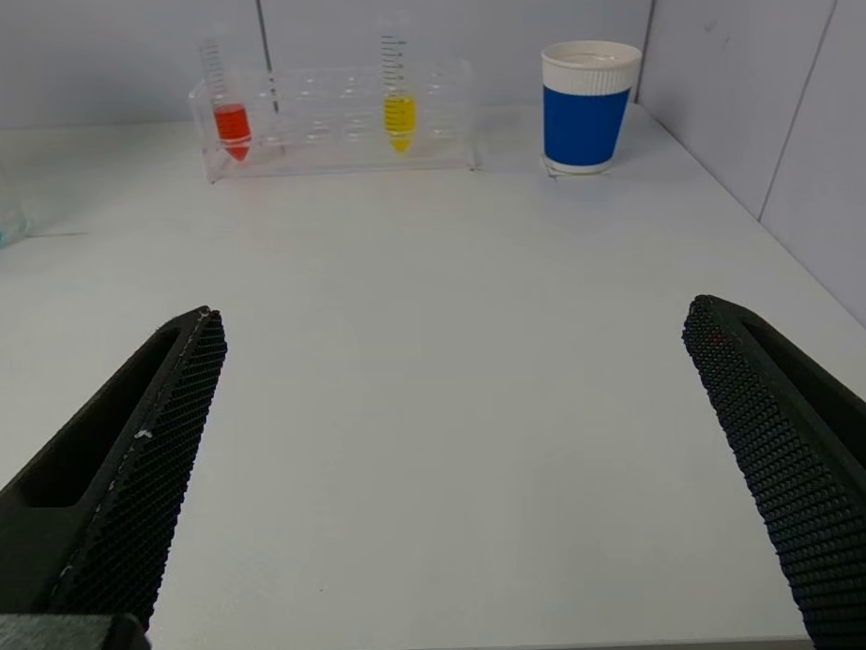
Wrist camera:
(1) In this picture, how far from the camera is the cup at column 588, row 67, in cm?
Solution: In this image, the depth of the cup at column 588, row 67 is roughly 45.8 cm.
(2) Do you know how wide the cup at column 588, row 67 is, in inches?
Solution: In reality, the cup at column 588, row 67 is 2.5 in wide.
